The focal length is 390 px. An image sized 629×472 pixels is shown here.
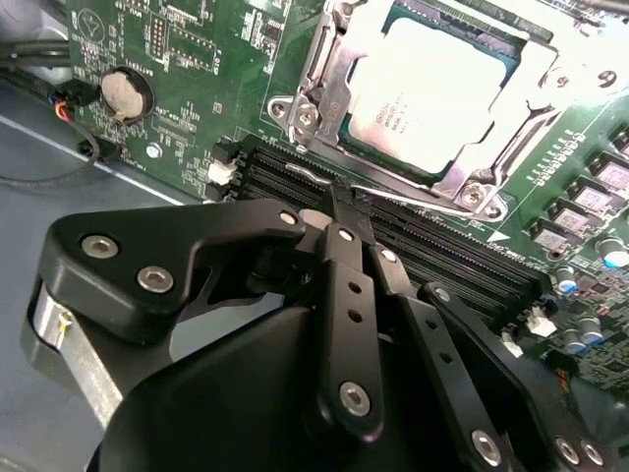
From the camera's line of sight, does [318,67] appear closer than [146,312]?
No

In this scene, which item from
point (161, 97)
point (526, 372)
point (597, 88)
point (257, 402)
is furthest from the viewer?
point (161, 97)

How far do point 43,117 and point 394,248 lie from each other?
0.192 metres

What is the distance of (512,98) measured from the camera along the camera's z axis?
12.2cm

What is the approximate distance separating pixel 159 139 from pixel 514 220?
6.24 inches

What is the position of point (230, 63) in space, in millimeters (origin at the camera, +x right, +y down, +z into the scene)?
(-32, -66, 149)

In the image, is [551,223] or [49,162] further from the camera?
[49,162]

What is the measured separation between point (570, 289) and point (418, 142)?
8.8cm

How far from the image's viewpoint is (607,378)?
187mm

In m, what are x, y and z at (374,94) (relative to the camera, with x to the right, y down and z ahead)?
(0.021, -0.047, 0.133)

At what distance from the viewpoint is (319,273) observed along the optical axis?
99mm

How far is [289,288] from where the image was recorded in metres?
0.112

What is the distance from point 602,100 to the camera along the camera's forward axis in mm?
121

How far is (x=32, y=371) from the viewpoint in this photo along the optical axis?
4.78 inches

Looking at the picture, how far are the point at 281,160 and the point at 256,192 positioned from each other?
0.021 m

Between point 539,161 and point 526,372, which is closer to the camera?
point 526,372

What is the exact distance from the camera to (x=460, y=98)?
4.95 inches

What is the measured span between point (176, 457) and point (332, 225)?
0.266 ft

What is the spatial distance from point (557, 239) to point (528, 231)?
0.45 inches

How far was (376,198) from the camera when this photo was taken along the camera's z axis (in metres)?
0.164

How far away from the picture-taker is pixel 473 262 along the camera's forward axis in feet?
0.558

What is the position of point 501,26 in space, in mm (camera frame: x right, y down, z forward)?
(56, -62, 114)

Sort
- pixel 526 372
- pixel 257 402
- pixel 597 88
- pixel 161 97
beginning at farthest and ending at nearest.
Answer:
pixel 161 97 > pixel 597 88 > pixel 526 372 > pixel 257 402
